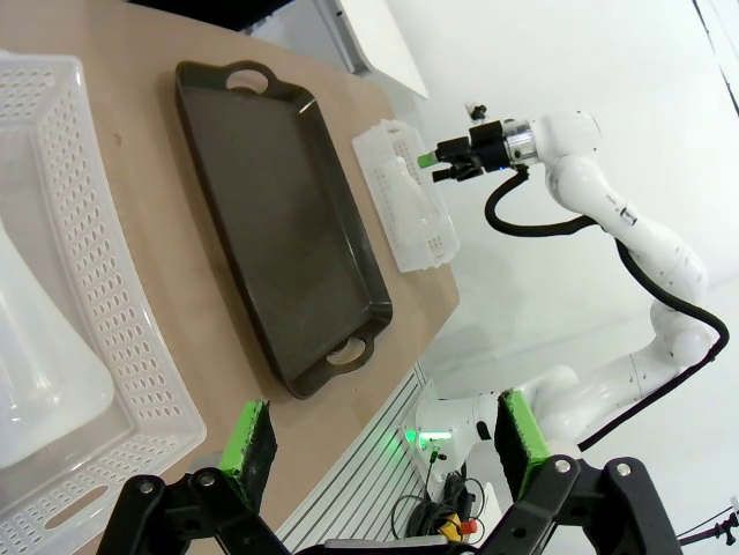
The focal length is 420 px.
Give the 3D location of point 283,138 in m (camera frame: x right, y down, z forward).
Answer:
(-0.120, -0.203, 0.556)

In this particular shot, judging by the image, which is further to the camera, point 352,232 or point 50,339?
point 352,232

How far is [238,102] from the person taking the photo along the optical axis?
485 millimetres

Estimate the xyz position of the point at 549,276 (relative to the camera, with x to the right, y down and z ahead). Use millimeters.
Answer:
(720, -25, 1569)

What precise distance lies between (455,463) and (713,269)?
1.282 m

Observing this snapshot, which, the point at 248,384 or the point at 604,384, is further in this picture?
the point at 604,384

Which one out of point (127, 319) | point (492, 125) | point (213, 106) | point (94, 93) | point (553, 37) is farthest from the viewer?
point (553, 37)

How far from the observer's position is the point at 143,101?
35.5 cm

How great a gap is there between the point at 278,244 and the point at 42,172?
0.949ft

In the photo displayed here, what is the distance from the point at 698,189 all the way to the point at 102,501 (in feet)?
5.890

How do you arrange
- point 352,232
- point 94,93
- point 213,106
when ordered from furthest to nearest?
point 352,232
point 213,106
point 94,93

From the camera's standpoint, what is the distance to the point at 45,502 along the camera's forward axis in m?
0.179

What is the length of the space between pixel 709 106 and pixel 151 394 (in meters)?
1.796

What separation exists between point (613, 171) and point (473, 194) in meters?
0.558

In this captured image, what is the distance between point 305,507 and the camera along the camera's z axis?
62.1 cm

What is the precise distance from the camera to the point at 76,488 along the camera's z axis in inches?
7.89

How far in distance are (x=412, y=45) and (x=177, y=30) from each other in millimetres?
1274

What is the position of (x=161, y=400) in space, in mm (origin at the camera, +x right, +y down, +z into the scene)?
(-146, 82, 261)

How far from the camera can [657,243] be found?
59.9 cm

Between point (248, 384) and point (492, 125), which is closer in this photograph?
point (248, 384)

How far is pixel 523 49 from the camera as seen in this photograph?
130.1cm

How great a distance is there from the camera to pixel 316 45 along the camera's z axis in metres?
1.664

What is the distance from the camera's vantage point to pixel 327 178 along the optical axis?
62.2 centimetres
